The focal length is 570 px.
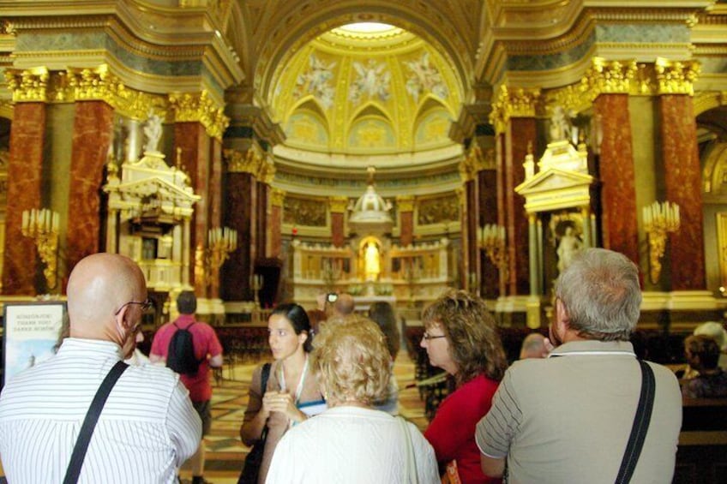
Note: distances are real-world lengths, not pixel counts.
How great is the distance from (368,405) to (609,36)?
37.1 ft

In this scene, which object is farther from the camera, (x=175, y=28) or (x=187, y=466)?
(x=175, y=28)

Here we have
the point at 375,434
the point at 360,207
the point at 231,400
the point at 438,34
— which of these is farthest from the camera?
the point at 360,207

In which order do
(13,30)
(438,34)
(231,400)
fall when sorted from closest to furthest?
(231,400), (13,30), (438,34)

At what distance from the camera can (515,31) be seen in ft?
42.0

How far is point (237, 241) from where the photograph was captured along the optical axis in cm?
1675

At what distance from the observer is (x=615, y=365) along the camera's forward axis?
5.65 feet

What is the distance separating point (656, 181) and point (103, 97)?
10.9 metres

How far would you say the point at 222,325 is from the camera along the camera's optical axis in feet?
43.6

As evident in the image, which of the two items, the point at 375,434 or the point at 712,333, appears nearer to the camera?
the point at 375,434

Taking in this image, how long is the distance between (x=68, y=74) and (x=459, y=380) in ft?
38.0

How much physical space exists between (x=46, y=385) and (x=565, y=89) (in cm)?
1266

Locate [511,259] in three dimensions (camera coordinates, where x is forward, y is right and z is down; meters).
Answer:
(12.86, 3.31, 0.40)

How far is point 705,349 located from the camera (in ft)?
12.9

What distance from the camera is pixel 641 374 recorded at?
5.61 ft

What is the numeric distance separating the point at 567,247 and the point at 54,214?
33.0 ft

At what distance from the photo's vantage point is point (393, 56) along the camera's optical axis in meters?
27.9

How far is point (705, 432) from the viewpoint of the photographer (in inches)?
134

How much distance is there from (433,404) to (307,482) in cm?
588

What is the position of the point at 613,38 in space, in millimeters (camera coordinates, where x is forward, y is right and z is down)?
(11023, 4796, -3916)

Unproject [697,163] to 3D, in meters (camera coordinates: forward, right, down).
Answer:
(10.98, 6.38, -1.51)

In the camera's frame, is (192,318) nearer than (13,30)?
Yes

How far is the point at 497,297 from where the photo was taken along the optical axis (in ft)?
53.6
